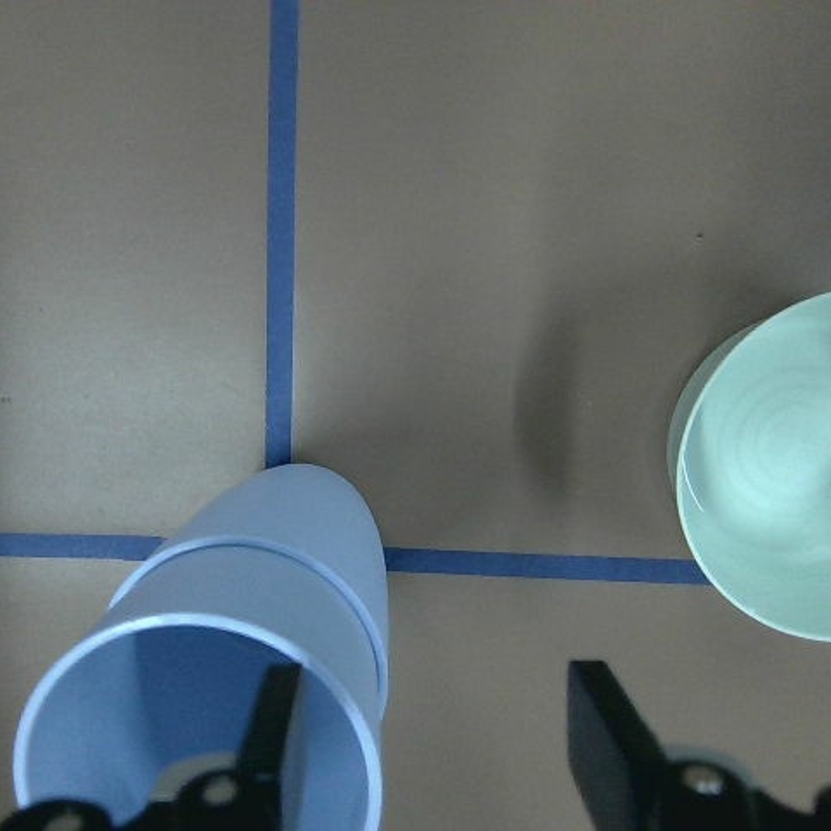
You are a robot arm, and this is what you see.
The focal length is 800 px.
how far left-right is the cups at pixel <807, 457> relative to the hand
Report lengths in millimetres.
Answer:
Right 151mm.
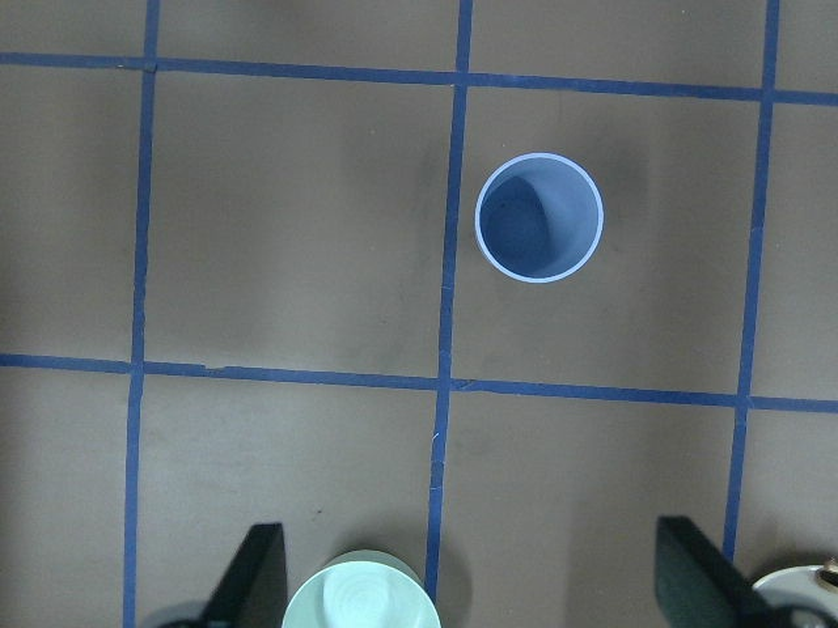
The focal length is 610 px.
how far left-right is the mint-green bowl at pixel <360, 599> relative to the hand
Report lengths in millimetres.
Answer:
Left 64mm.
